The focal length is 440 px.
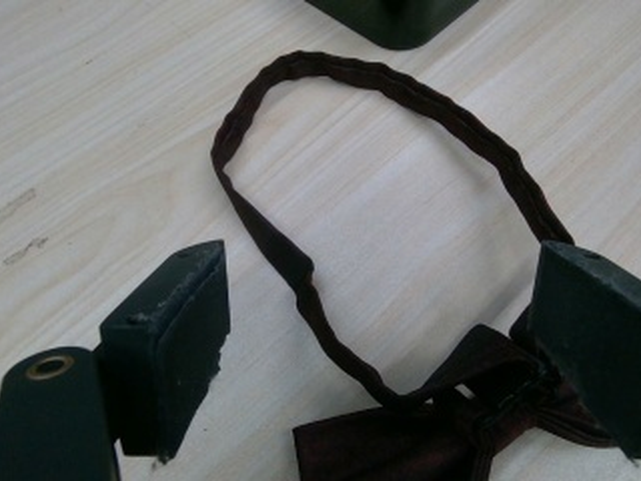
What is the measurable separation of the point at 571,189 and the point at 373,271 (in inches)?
3.38

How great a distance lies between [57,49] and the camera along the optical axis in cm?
23.6

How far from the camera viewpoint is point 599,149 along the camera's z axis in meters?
0.173

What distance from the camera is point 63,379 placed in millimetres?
63

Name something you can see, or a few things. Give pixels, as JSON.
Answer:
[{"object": "dark brown bow tie", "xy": [459, 421]}]

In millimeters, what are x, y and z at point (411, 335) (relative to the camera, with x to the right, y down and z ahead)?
(32, 33, 150)

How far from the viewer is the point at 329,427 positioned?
13.1 cm

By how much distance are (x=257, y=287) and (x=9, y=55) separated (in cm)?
19.8

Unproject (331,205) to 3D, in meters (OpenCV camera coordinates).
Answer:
(0.005, -0.014, 0.176)

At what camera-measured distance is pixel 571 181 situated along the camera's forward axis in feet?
0.551

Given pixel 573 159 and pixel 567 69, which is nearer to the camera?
pixel 573 159

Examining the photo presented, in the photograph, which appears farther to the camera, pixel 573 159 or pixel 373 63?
pixel 373 63

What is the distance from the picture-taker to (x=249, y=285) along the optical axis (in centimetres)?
16.4

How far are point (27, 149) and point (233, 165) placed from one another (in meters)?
0.100

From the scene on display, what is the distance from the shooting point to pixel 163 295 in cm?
7.4

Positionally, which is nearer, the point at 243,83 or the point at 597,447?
the point at 597,447

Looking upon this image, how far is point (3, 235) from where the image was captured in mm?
187

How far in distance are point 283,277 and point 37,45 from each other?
0.197 metres
